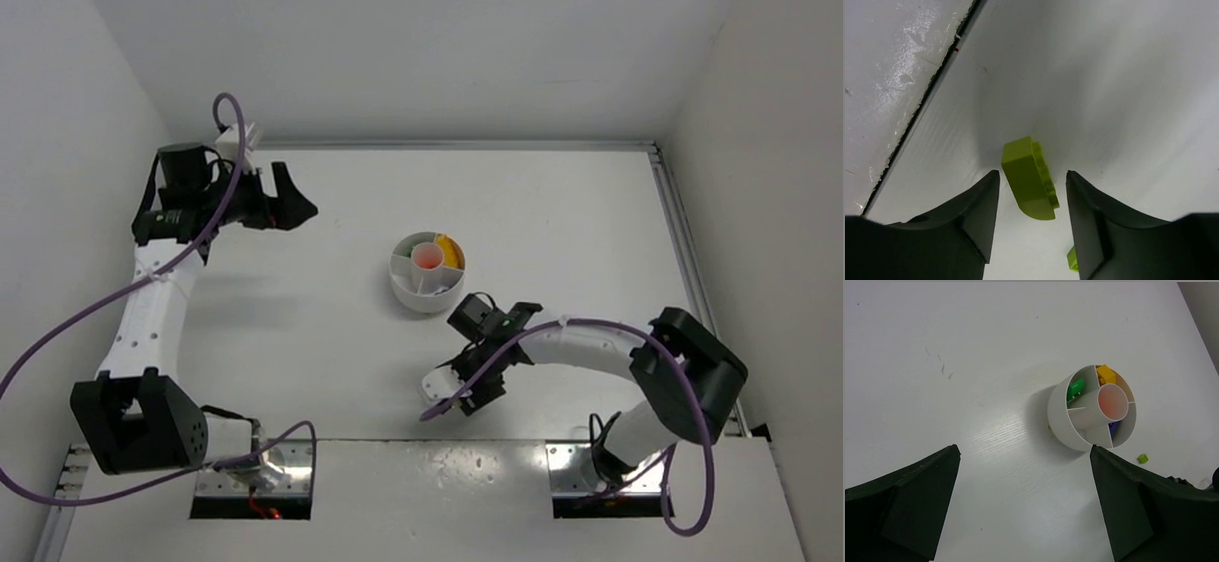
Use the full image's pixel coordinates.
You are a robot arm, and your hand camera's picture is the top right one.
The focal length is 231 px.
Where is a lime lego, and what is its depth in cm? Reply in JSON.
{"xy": [1027, 178], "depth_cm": 13.0}
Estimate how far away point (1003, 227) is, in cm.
17.9
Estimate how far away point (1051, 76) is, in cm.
14.1
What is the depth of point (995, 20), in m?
0.13
